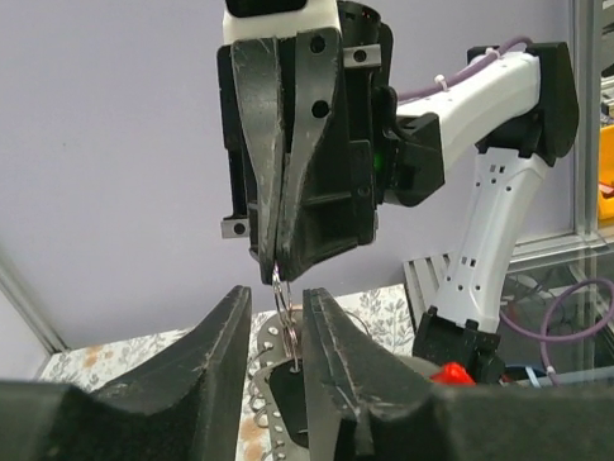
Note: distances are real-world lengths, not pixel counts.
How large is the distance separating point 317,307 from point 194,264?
0.806m

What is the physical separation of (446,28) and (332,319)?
0.661 metres

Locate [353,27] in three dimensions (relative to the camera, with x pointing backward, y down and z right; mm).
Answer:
(-296, -121, 28)

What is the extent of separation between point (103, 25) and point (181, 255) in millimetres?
397

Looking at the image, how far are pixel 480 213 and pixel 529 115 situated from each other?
109mm

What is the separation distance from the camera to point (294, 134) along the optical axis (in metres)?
0.199

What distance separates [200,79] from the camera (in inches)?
28.45

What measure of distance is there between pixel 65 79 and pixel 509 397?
82.1cm

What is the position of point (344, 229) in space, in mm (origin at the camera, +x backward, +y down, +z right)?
(-232, 0, 18)

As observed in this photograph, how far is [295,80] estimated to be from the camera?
217 millimetres

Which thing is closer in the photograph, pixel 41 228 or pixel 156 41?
pixel 156 41

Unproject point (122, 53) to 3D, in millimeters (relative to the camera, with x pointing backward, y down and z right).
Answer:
(-703, -256, -268)

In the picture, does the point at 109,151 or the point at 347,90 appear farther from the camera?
the point at 109,151

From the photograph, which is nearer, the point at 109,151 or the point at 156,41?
the point at 156,41

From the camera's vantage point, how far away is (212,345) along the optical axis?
0.095m

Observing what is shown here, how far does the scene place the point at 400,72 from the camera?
706 mm

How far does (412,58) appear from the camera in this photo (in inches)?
27.45

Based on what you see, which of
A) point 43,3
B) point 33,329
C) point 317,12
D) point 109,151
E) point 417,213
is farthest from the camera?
point 33,329

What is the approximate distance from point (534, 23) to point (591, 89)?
0.121 m

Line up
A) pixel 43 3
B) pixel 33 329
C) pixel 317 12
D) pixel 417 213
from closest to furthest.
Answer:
pixel 317 12
pixel 43 3
pixel 417 213
pixel 33 329

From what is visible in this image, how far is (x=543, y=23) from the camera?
0.671 metres

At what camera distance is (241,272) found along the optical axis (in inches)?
35.73

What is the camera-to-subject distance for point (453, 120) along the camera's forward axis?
0.404 metres
